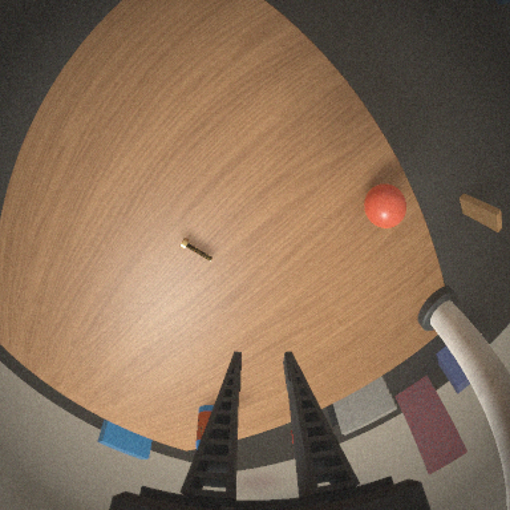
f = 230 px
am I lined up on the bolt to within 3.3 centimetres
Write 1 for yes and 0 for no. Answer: 0
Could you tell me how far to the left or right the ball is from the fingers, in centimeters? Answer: 11.9 to the right
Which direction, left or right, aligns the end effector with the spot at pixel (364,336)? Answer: right
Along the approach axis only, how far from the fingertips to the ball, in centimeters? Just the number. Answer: 8.7
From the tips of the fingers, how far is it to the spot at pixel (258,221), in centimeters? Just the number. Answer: 13.8
